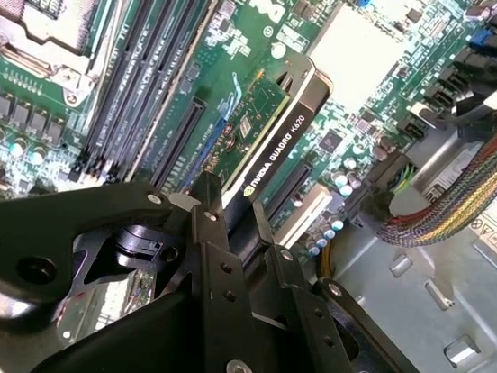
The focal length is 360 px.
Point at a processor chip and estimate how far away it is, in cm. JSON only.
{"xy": [356, 63], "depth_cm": 19.8}
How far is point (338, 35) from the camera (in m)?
0.19
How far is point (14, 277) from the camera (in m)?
0.06
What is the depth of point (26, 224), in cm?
7.4
